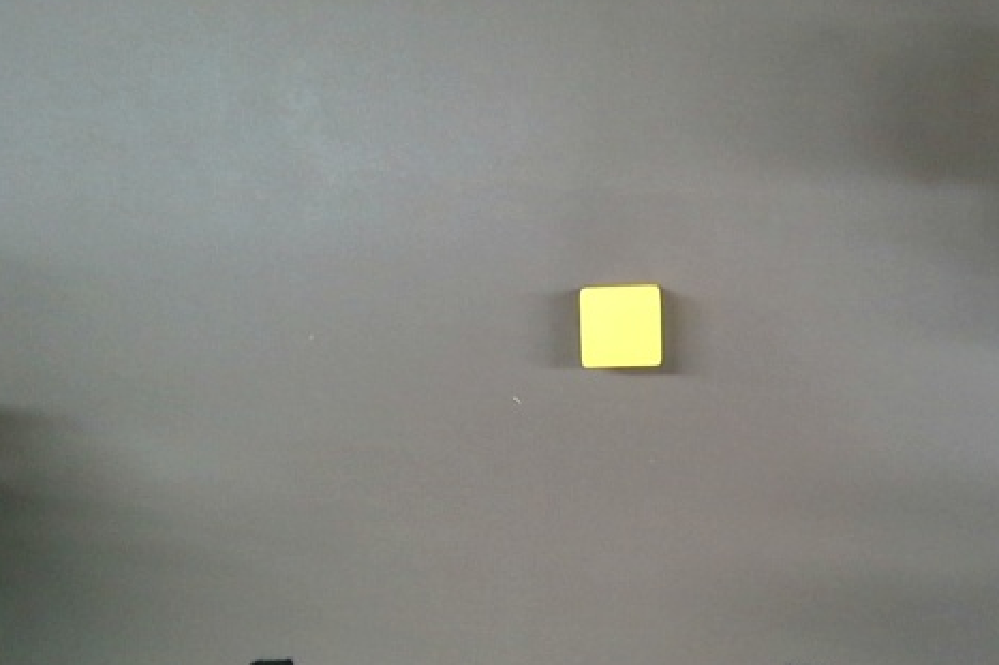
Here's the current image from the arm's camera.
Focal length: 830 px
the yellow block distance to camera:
51.0 cm
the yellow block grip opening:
5.0 cm
